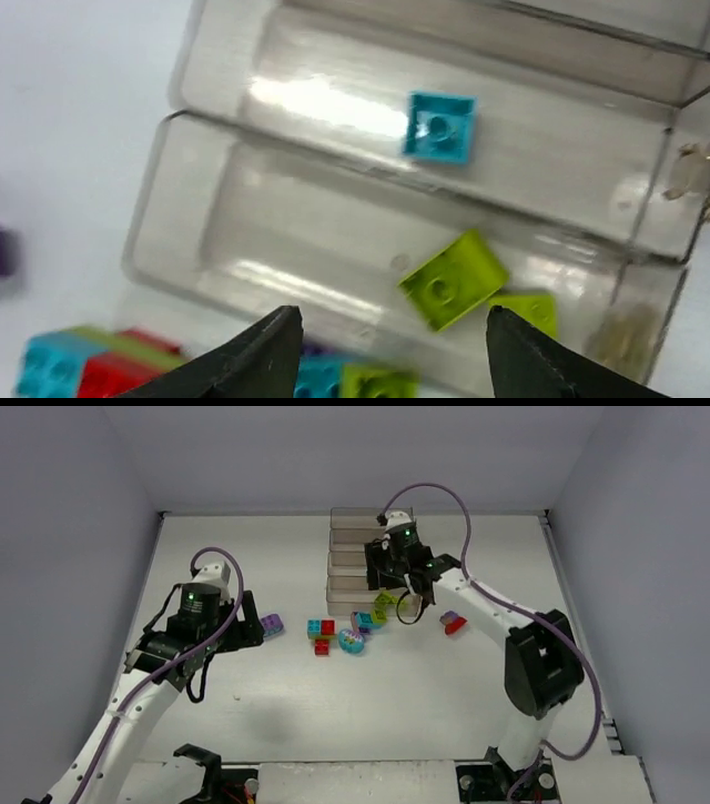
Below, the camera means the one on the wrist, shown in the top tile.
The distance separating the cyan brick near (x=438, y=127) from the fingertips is 12 cm.
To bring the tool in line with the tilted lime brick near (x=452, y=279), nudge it right.
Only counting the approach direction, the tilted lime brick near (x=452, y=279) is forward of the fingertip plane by 7 cm.
